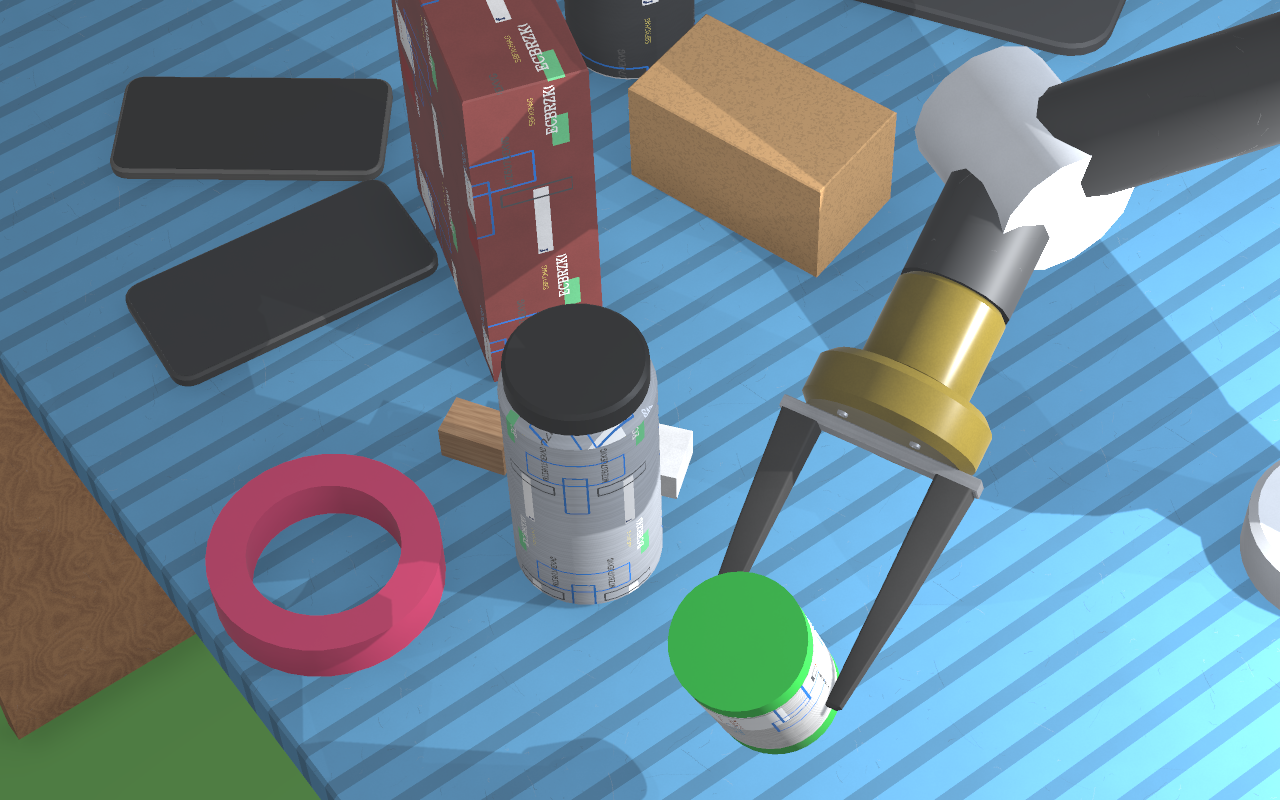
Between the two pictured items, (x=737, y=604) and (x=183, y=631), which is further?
(x=183, y=631)

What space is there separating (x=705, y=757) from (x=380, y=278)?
334 millimetres

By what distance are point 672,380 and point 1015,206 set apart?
0.983 feet

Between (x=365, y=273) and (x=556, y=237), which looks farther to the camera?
(x=365, y=273)

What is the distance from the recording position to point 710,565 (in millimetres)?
1284

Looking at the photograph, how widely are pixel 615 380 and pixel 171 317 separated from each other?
1.060 feet

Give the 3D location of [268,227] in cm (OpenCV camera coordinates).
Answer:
(-20.2, -9.4, 141.4)

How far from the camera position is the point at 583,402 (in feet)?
3.79

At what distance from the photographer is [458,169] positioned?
4.135 ft

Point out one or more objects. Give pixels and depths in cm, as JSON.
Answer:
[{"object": "phone", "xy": [280, 282], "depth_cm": 139.0}]

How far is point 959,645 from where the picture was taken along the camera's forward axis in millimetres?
1253

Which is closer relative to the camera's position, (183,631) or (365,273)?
(365,273)

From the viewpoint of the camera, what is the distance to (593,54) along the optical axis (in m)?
1.47

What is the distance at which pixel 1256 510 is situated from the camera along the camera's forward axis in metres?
1.25

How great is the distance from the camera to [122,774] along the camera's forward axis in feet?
7.49

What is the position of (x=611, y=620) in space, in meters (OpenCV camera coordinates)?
(-0.014, 0.107, 1.266)

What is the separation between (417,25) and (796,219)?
0.774ft

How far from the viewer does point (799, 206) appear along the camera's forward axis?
4.456 feet
